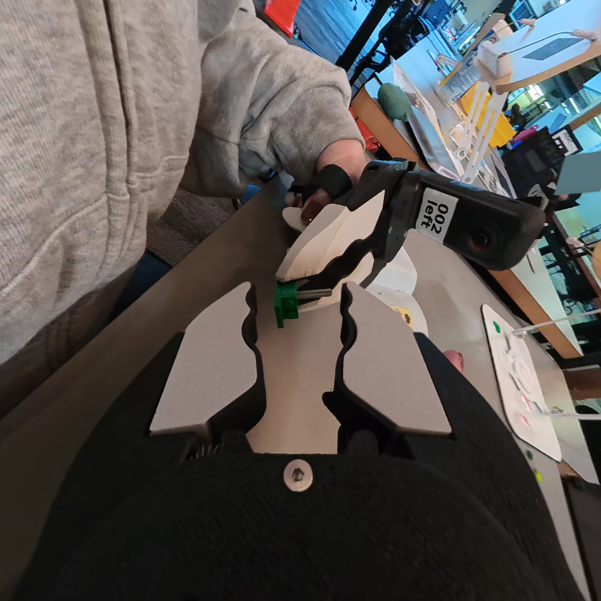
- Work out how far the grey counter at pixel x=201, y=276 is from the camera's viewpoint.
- ~0.175 m
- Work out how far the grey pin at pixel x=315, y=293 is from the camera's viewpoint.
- ~0.142 m
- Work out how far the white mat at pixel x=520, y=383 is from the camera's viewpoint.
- ~0.404 m
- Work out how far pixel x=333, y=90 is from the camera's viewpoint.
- ~0.207 m
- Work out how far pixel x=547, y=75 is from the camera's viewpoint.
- ~0.297 m
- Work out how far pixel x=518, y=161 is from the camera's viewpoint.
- ~2.058 m
